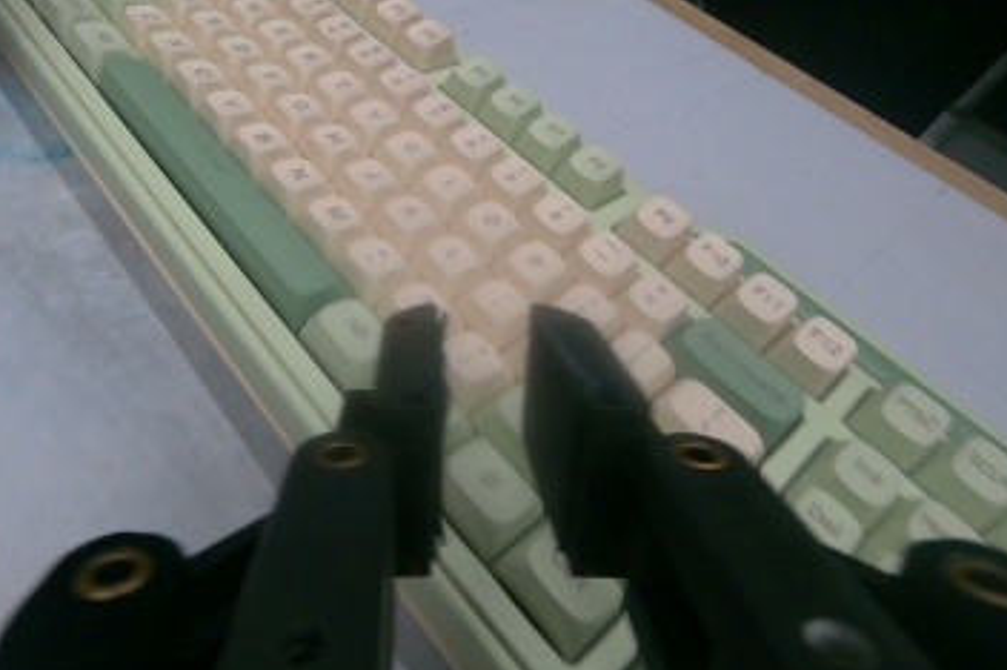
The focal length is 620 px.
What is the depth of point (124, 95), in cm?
18.7
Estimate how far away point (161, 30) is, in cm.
21.1
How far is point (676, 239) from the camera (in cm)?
18.6
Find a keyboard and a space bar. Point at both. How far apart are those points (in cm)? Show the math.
Keyboard: pixel (344, 178), depth: about 18.2 cm
Space bar: pixel (298, 282), depth: about 15.3 cm
Difference in the image plane: about 3.4 cm
Depth difference = 18.2 - 15.3 = 2.9 cm
Straight-line distance = sqrt(difference in the image plane^2 + depth difference^2) = sqrt(3.4^2 + 2.9^2) = 4.5 cm
